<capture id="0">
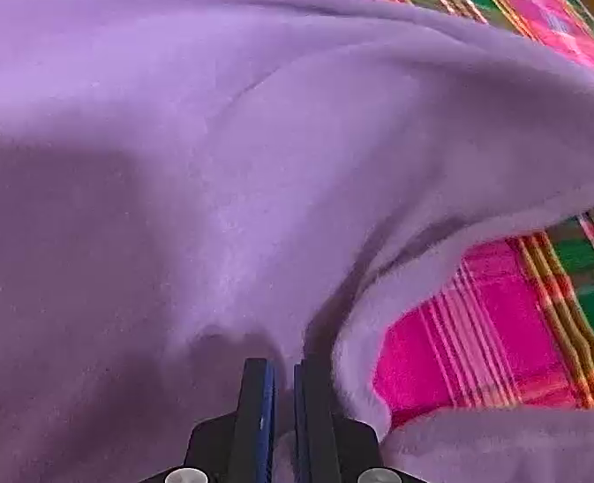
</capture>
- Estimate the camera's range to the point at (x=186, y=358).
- Looks like 136 millimeters.
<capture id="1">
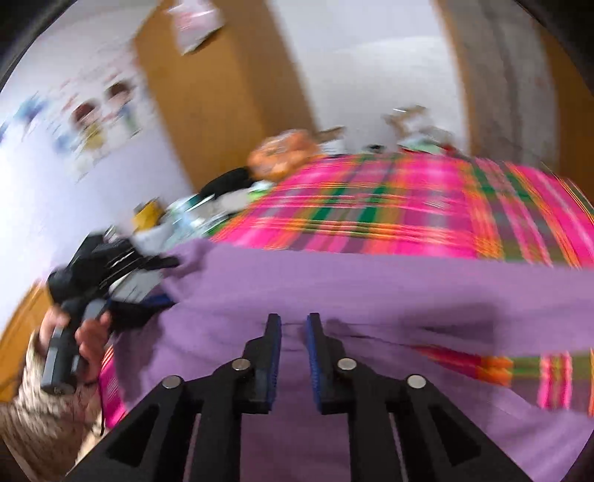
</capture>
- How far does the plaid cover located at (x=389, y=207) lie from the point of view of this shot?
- About 306 millimeters.
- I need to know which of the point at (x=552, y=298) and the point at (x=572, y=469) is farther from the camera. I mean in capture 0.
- That's the point at (x=552, y=298).
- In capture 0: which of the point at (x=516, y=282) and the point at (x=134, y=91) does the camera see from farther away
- It's the point at (x=516, y=282).
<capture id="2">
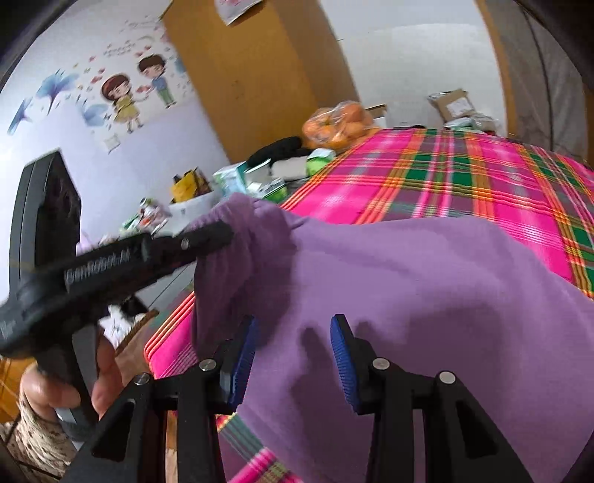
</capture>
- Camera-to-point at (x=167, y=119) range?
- Approximately 1072 millimeters.
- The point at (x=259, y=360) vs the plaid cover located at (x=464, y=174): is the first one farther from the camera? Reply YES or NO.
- NO
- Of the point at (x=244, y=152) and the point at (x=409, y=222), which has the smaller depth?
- It looks like the point at (x=409, y=222) is nearer.
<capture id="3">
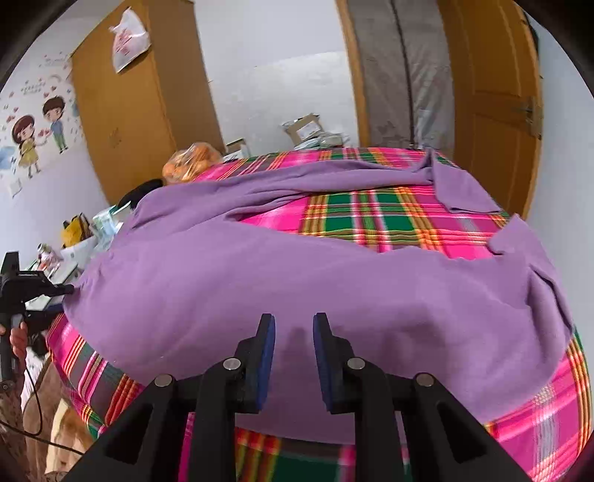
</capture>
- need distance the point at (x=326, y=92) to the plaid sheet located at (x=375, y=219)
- About 1330 millimeters, straight-line.
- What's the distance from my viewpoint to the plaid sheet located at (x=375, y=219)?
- Approximately 278 millimeters.
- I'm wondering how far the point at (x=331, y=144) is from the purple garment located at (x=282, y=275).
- Roughly 1187 millimeters in a straight line.
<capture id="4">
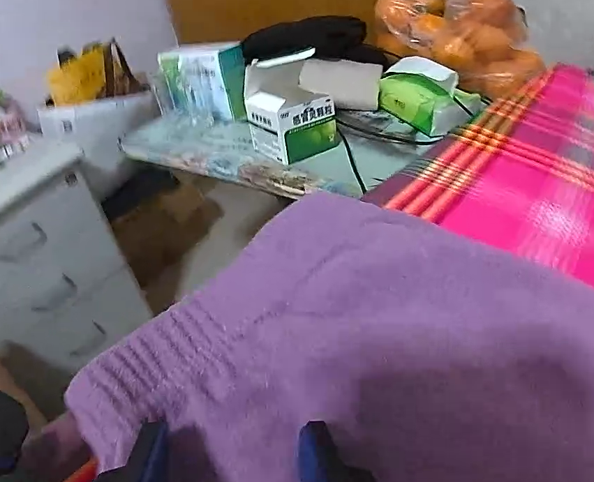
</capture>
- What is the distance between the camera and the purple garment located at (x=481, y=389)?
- Maybe 115 millimeters.
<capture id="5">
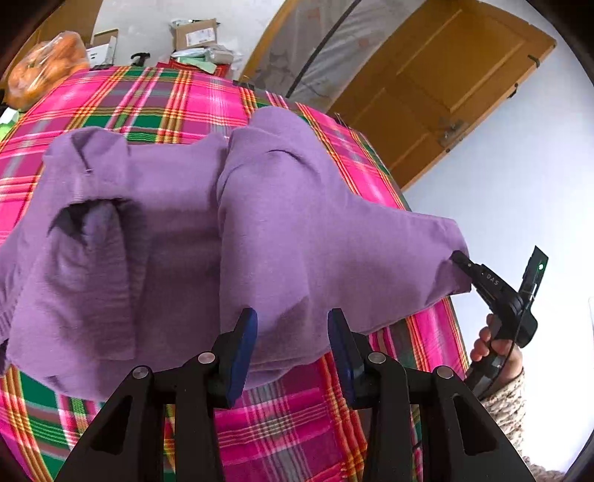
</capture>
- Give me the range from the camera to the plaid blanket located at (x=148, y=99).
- It's about 222 millimeters away.
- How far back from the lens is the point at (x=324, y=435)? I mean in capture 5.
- Approximately 141 millimeters.
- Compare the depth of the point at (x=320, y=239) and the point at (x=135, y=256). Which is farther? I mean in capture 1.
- The point at (x=320, y=239), by depth.
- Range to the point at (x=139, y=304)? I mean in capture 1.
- 250 millimeters.
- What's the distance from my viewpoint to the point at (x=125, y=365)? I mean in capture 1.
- 205 millimeters from the camera.
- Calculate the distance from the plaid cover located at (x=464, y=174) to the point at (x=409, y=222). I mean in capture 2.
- Looks like 192 millimeters.
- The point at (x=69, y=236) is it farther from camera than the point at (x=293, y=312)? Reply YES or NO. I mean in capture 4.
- YES
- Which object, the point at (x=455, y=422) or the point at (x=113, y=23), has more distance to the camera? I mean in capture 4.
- That would be the point at (x=113, y=23).
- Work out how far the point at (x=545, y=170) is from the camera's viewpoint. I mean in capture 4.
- It's about 251 millimeters away.
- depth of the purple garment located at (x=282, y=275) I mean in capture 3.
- The depth is 211 millimeters.
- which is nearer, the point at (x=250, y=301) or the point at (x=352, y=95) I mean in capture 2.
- That would be the point at (x=250, y=301).
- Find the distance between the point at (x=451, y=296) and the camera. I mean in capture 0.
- About 201 millimeters.
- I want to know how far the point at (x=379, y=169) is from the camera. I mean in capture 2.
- Around 355 millimeters.
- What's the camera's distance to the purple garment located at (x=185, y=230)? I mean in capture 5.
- I'd say 155 millimeters.
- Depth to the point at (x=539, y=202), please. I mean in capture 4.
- Roughly 223 millimeters from the viewpoint.
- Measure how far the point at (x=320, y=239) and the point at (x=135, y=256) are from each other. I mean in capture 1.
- 231 millimeters or so.
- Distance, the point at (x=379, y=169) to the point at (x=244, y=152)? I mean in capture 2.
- About 1215 millimeters.
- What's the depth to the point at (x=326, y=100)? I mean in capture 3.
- Depth: 1177 millimeters.
